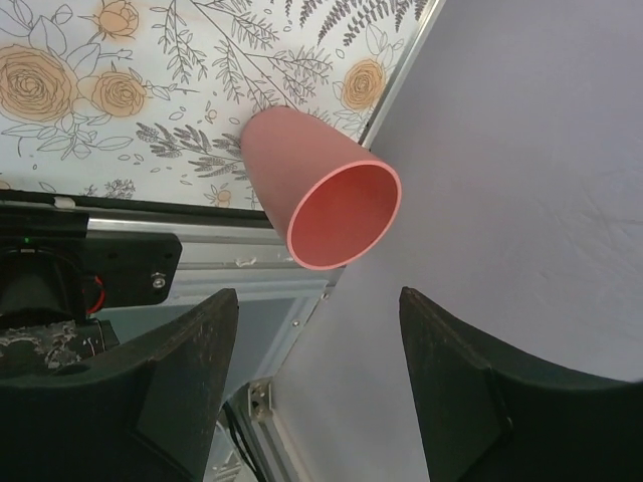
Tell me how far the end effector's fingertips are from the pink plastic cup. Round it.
14 centimetres
